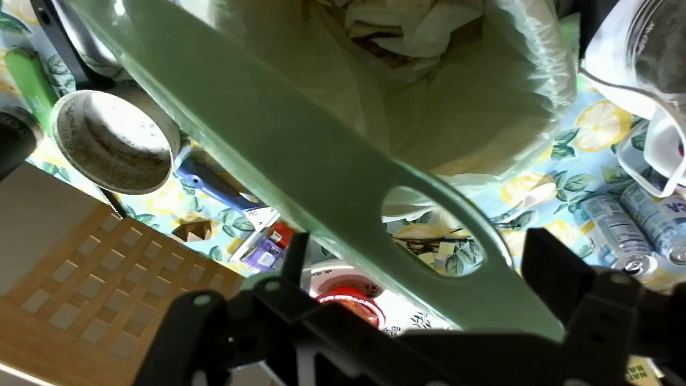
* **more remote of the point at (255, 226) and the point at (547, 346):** point at (255, 226)
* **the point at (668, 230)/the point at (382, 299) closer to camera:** point at (668, 230)
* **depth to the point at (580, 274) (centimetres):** 12
